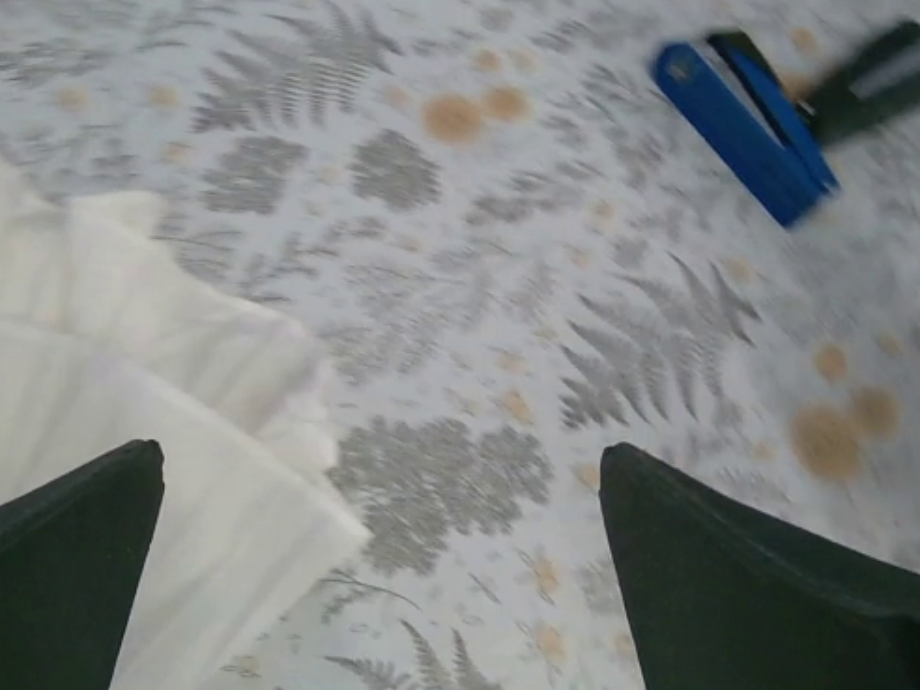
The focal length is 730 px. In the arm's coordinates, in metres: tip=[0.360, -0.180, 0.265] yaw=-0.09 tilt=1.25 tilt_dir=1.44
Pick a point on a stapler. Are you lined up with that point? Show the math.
Stapler: at (771, 139)
Going straight down, the gripper lands at: (332, 569)
Offset right in the picture: about 0.281 m
Offset up in the picture: about 0.274 m
Picture right, in the arm's axes = (cos(yaw), sin(yaw)) = (cos(-0.09), sin(-0.09)) = (0.996, -0.090)
Picture up, in the arm's axes = (-sin(yaw), cos(yaw)) = (0.090, 0.996)
Move = offset right * picture right + offset up * picture up = 0.281 * (0.996, -0.090) + 0.274 * (0.090, 0.996) = (0.305, 0.248) m
New position = tip + move = (0.360, -0.180) + (0.305, 0.248) = (0.665, 0.068) m
Distance to move = sqrt(0.305^2 + 0.248^2) = 0.393 m
Lined up (within 0.02 m)? 0.393 >= 0.02, so no
